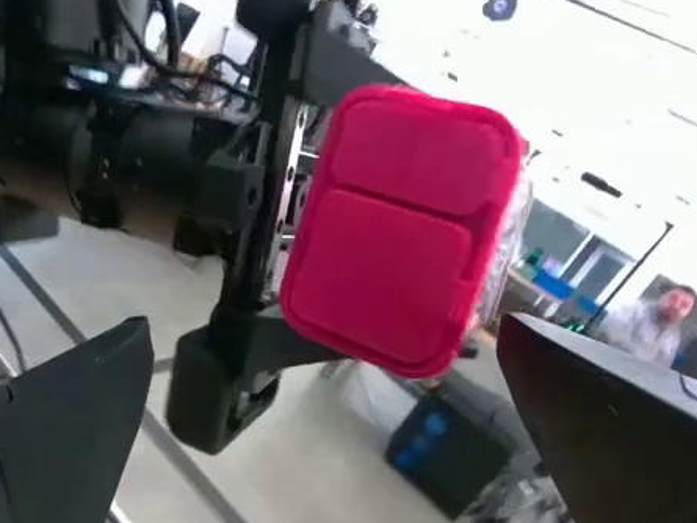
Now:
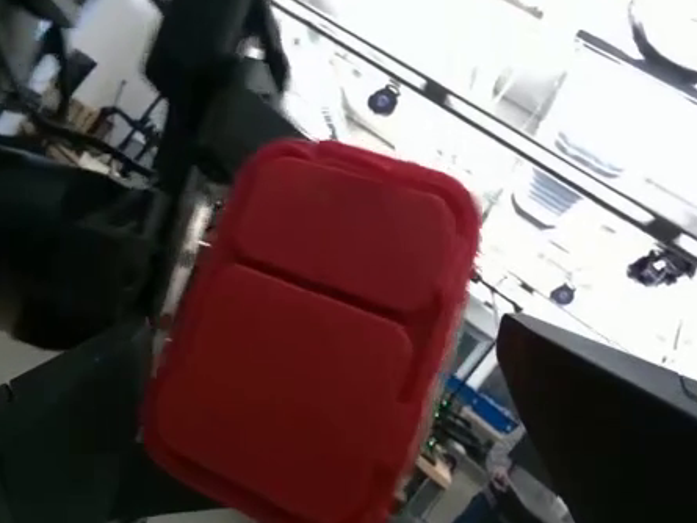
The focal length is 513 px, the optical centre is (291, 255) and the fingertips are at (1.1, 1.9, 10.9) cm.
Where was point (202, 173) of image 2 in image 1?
[295, 100]
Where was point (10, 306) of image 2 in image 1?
[166, 225]
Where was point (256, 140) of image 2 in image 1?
[337, 77]
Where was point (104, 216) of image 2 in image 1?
[224, 151]
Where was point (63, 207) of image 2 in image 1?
[193, 148]
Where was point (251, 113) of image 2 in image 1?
[328, 52]
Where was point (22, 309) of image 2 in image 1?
[176, 227]
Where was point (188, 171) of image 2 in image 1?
[284, 101]
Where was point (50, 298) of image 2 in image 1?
[195, 218]
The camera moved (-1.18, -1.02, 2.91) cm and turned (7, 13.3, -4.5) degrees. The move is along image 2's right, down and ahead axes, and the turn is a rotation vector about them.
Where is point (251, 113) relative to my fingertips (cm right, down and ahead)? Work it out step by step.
Match in image 1: (328, 52)
Lens distortion: small
Without the rotation = (328, 52) rotated by (-7, -13.3, 4.5) degrees = (222, 119)
Parallax in x = 222 - 251 = -29 px
Pixels from centre = 222 - 291 = -69 px
Depth = (focal length · move right - pixels from centre · move ahead) / parallax = (513 · (-1.18) - (-69) · 2.91) / (-29) = (-605.34 - (-200.79)) / (-29) = -404.55 / (-29) = 14.0 cm
Right of the camera = (x - centre x) · depth / focal length = (251 - 291) · 14.0 / 513 = -1.1 cm
Down from the camera = (y - centre y) · depth / focal length = (113 - 255) · 14.0 / 513 = -3.9 cm
From the fingertips = (right, down, depth) - fingertips = (-1.1, -3.9, 14.0) - (1.1, 1.9, 10.9) = (-2.2, -5.8, 3.1) cm
Between the fingers? no
